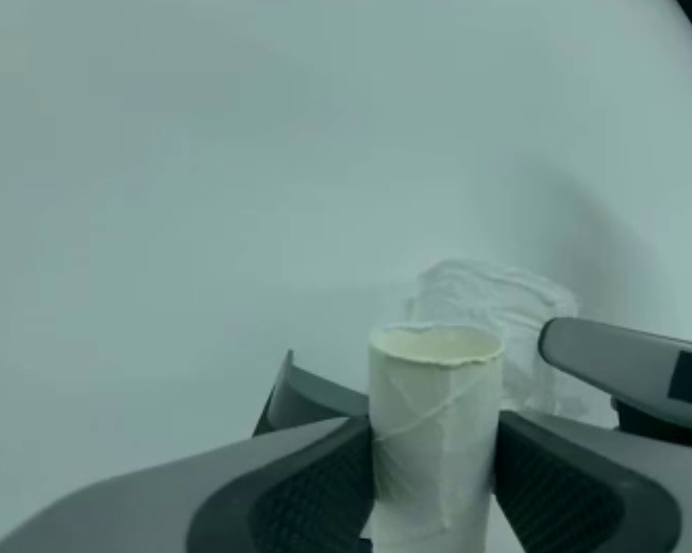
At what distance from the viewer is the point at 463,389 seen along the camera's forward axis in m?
0.073

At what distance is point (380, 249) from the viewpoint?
23.3 centimetres

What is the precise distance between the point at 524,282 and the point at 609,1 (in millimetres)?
712

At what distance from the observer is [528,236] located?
0.847 feet

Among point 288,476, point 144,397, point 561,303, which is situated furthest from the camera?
point 144,397

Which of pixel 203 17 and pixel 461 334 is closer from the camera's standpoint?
pixel 461 334

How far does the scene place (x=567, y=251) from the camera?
0.873ft

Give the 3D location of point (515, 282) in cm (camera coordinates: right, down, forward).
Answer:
(8.9, 0.4, 15.0)

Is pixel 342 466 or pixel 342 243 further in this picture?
pixel 342 243

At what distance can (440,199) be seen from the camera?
245 millimetres

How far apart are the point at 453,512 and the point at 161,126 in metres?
0.275

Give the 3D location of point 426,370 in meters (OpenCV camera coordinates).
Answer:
(0.019, 0.023, 0.073)

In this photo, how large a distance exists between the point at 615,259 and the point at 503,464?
1.113 feet

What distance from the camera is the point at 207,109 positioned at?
8.54 inches

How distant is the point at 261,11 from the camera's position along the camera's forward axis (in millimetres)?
229

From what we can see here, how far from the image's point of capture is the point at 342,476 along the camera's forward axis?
76 mm

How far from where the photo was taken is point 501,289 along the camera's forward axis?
0.152m

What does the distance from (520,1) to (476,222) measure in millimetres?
343

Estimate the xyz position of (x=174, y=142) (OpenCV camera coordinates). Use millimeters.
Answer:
(-125, -92, 211)

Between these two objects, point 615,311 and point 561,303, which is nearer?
point 561,303

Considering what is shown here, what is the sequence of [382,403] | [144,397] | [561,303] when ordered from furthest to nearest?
[144,397] → [561,303] → [382,403]

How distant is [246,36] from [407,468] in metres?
0.305

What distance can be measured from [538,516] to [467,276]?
0.395 feet
